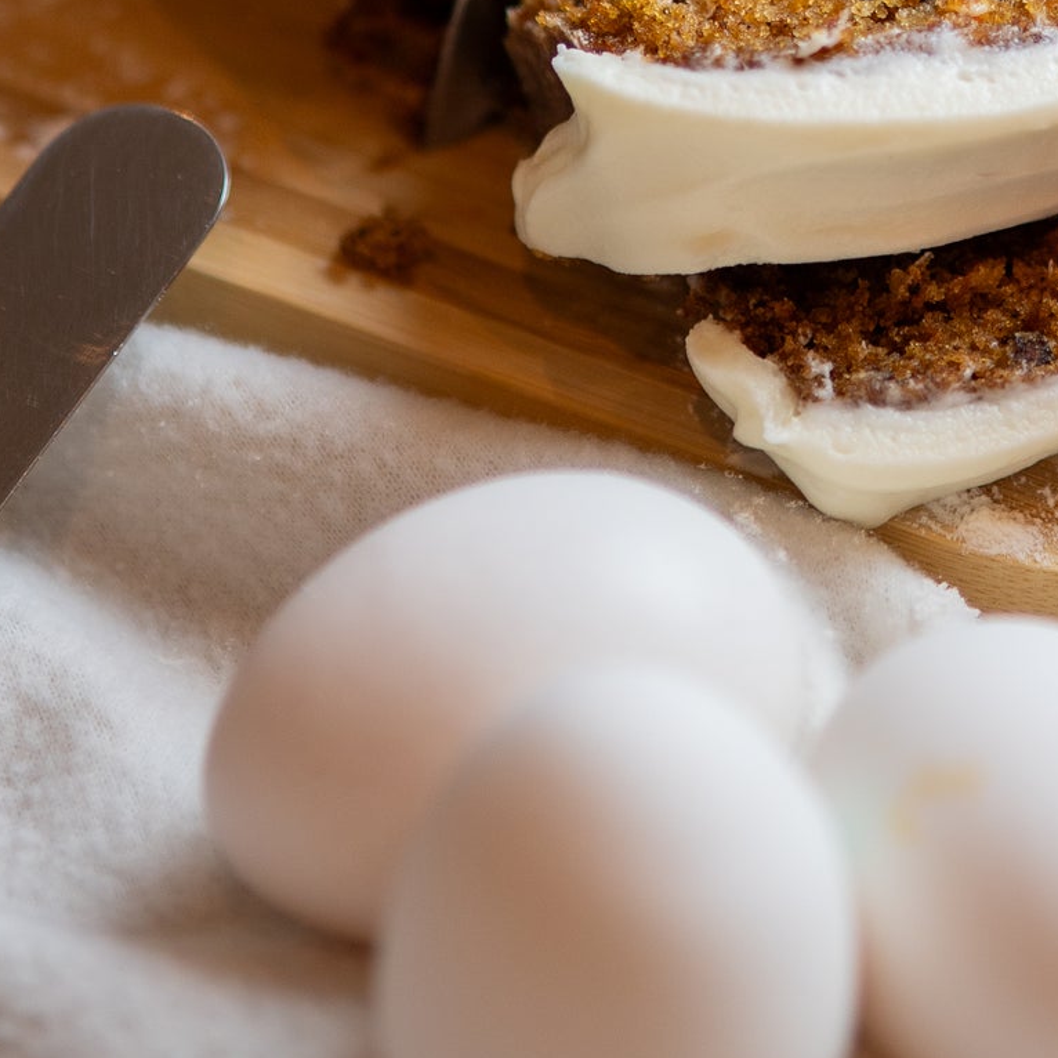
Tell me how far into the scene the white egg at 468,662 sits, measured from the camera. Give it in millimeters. about 352mm
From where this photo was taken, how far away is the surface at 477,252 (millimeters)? about 436mm
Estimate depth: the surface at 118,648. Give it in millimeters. about 401mm
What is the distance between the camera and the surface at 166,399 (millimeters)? about 410mm
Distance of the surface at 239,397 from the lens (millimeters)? about 410mm
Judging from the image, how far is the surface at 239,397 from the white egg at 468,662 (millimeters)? about 69mm
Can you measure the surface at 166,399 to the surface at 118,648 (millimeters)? about 27mm
